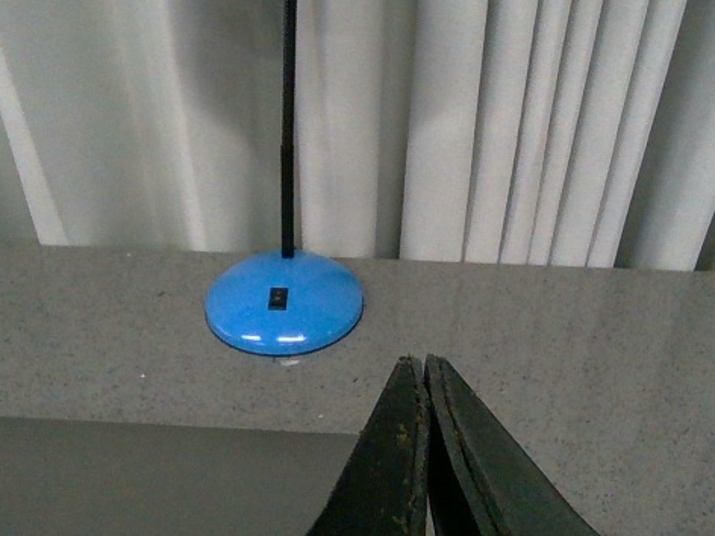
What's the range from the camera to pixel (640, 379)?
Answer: About 47.4 centimetres.
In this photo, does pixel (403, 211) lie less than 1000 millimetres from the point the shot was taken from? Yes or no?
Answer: Yes
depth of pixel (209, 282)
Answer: Somewhere near 58.2 centimetres.
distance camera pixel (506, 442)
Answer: That's 7.7 centimetres.
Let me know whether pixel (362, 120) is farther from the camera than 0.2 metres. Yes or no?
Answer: Yes
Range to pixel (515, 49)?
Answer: About 47.9 centimetres.
